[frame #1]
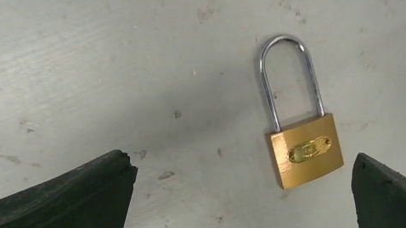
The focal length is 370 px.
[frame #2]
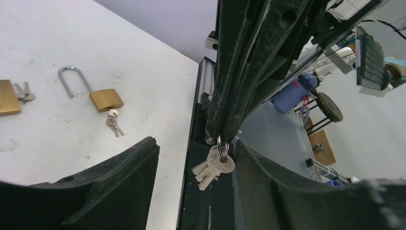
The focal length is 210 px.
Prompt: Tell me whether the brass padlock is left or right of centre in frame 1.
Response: Right

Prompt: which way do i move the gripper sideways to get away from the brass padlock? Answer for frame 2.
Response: Right

